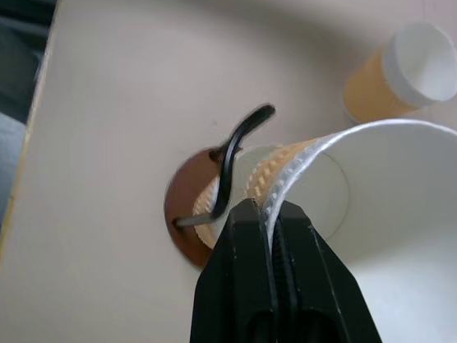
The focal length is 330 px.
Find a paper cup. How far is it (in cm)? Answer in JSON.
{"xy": [413, 78], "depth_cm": 29.8}
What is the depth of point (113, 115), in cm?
27.2
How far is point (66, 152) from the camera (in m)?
0.25
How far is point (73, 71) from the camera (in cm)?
26.9
